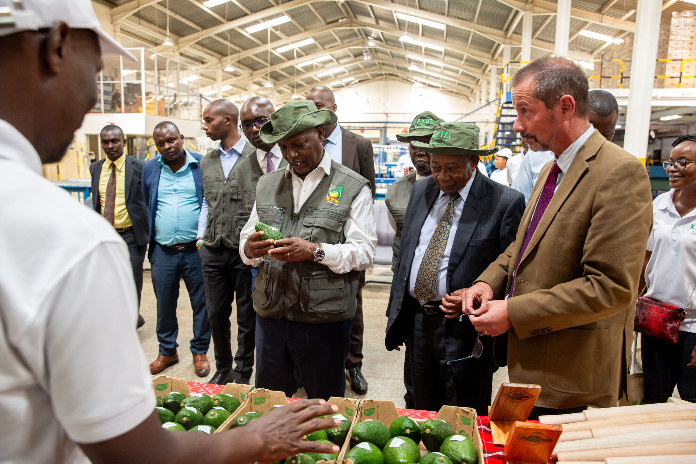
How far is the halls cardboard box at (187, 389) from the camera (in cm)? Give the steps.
Edge pixels: (152, 385), (248, 392)
True size ≈ 35.6 cm
Apparent size = sqrt((248 - 152)^2 + (392 - 385)^2) = 96 px
Focal length ≈ 450 px
Depth = focal length * true size / apparent size = 450 * 35.6 / 96 = 166.9 cm
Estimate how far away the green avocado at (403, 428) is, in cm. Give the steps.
Edge pixels: (389, 426), (421, 436)
True size ≈ 10.2 cm
Apparent size = sqrt((421 - 389)^2 + (436 - 426)^2) = 34 px
Depth = focal length * true size / apparent size = 450 * 10.2 / 34 = 135.0 cm
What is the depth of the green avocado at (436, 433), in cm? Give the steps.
Edge pixels: (421, 434), (455, 434)
True size ≈ 10.3 cm
Apparent size = 455 - 421 = 34 px
Depth = focal length * true size / apparent size = 450 * 10.3 / 34 = 136.3 cm
